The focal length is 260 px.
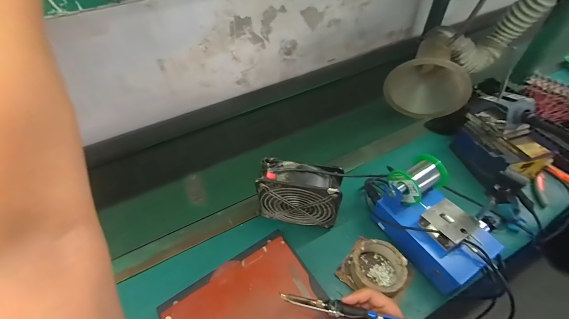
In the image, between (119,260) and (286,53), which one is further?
(286,53)

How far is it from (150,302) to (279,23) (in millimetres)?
781

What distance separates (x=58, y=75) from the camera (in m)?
0.161

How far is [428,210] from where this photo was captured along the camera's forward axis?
1.506 feet

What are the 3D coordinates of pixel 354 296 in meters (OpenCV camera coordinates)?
(0.101, 0.200, 0.381)

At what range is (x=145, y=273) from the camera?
18.37 inches

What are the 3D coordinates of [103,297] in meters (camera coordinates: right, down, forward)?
(-0.093, 0.071, 0.135)

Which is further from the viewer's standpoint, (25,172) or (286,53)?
(286,53)

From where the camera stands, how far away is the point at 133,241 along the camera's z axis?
0.526 m

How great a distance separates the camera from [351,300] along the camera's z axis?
0.380 m

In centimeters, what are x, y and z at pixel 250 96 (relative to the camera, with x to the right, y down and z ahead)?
(-11.3, -21.2, 88.3)

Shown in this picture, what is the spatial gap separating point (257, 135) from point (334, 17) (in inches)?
18.74

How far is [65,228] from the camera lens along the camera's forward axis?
137 millimetres

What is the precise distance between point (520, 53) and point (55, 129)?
1108mm

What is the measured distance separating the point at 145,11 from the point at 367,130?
659 millimetres

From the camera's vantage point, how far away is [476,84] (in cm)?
80.9

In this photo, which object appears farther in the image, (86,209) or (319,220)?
(319,220)

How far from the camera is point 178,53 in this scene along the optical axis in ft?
2.356

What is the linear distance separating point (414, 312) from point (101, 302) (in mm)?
482

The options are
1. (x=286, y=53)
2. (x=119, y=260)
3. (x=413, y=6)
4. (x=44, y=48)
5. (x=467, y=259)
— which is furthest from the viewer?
(x=413, y=6)

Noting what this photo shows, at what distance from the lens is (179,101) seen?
0.804 m

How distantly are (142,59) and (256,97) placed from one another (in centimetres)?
34.6

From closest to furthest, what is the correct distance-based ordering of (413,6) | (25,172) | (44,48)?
1. (25,172)
2. (44,48)
3. (413,6)
